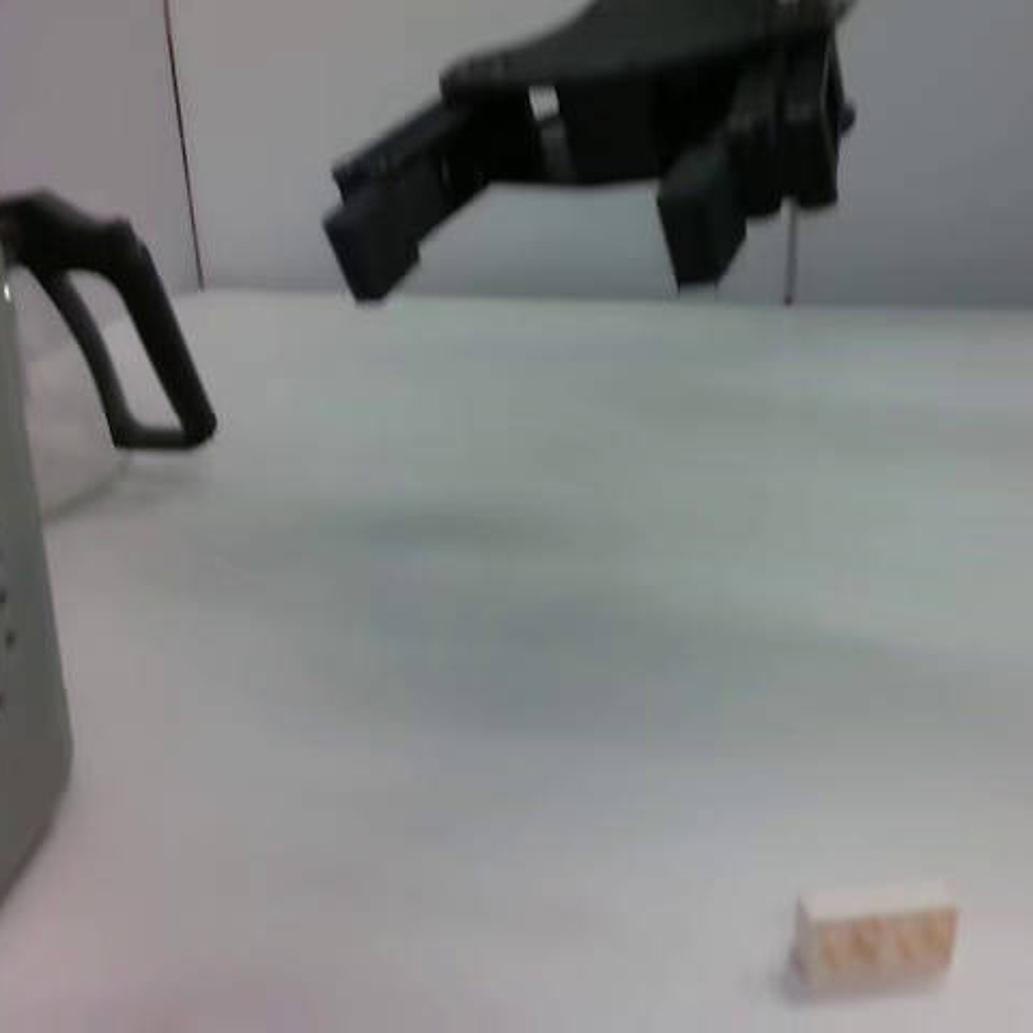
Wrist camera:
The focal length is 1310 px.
Operator: how wide the cream block at 876,939 is? In millimetres, please. Roughly is fine. Return JSON.
Robot: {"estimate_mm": 18}
Operator: What is the true length of the cream block at 876,939, not its size in pixels? In millimetres, please. Roughly is fine. Return JSON.
Robot: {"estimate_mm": 32}
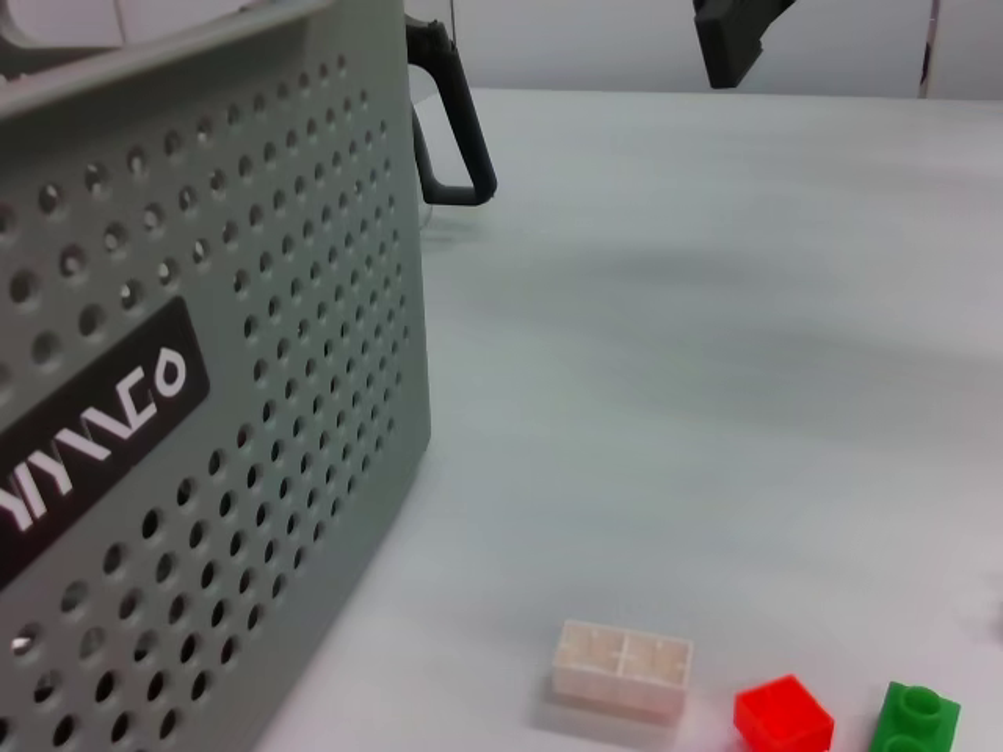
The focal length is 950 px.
Operator: how wide the pale block at 626,669 is? In millimetres, please. Roughly is fine. Return JSON.
Robot: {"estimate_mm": 19}
Operator: What is the true length of the pale block at 626,669, not its size in pixels? In millimetres, please. Roughly is fine. Return JSON.
Robot: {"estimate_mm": 32}
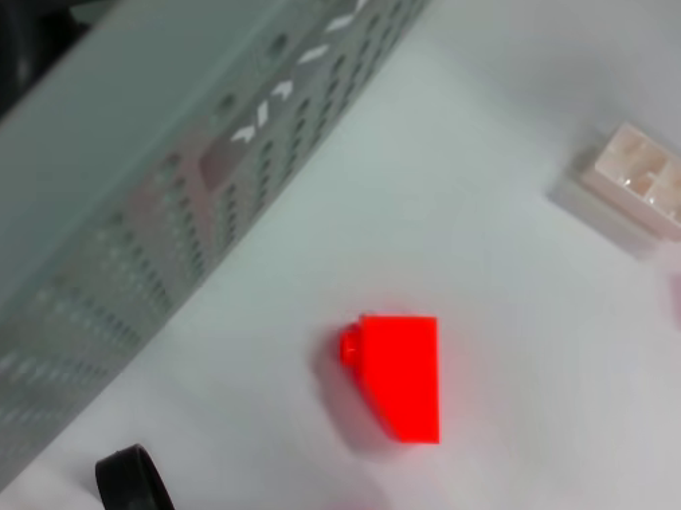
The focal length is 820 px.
Operator: how wide the red wedge at 398,375 is? In millimetres, please. Roughly is fine. Return JSON.
Robot: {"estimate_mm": 22}
Operator: What is the true length of the red wedge at 398,375, not its size in pixels? In millimetres, please. Roughly is fine. Return JSON.
Robot: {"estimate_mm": 32}
